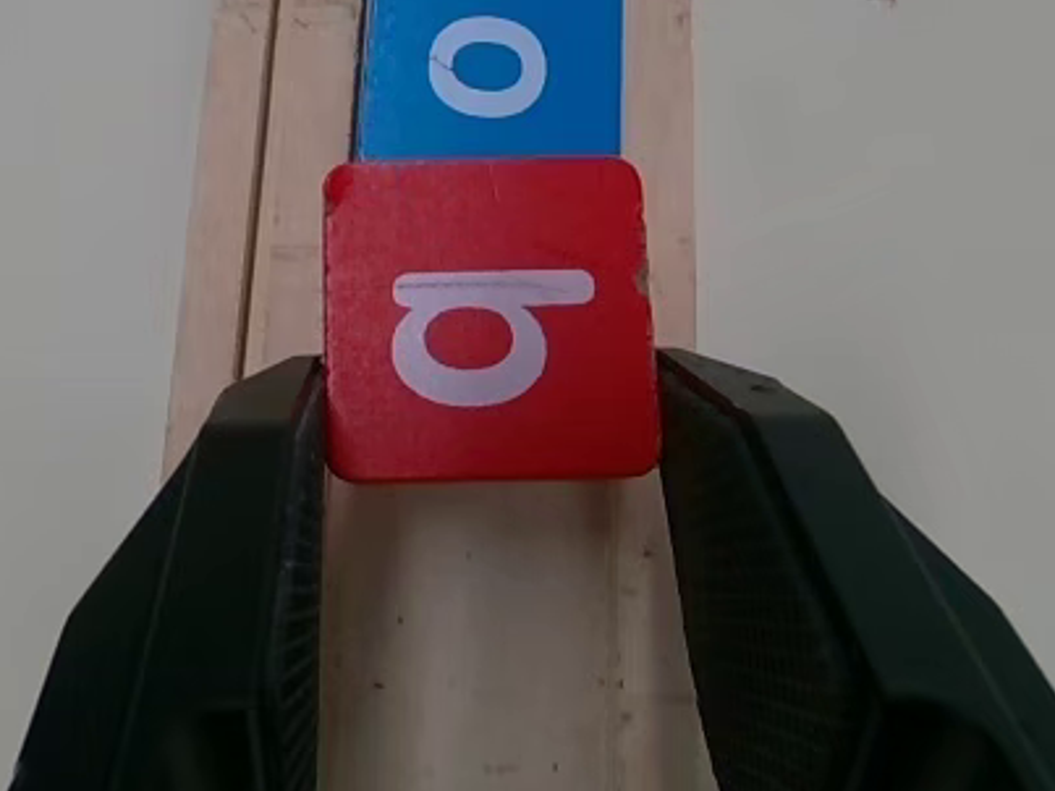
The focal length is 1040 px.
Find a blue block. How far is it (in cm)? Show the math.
Location: (490, 43)
Edges: (367, 52), (621, 52)
Span in the image = 621 - 367 = 254 px
Real span ≈ 3.1 cm
Distance from the camera = focal length · real span / span in the image = 1040 · 3.1 / 254 = 12.7 cm
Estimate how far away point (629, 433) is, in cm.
9.4
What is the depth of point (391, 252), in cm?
9.8
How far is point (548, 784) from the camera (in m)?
0.115
